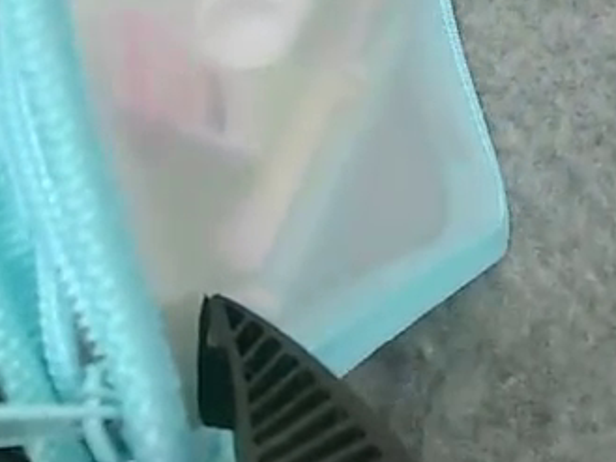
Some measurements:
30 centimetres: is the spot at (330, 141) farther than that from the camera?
no
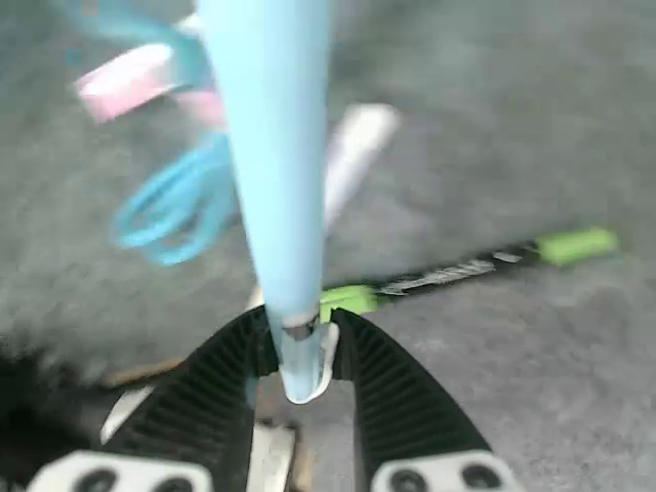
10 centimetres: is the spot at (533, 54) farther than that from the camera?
yes
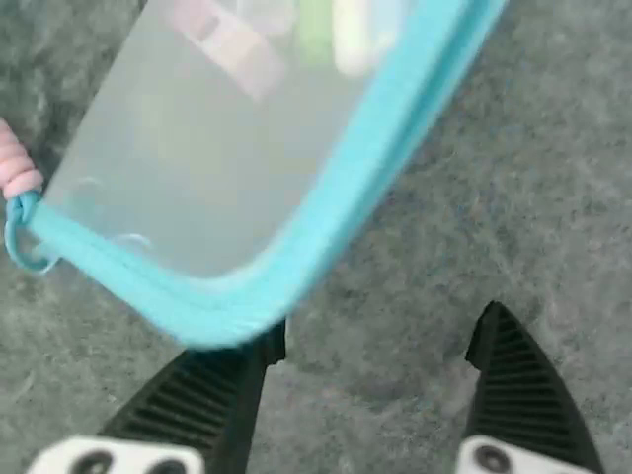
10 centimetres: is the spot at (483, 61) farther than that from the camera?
yes
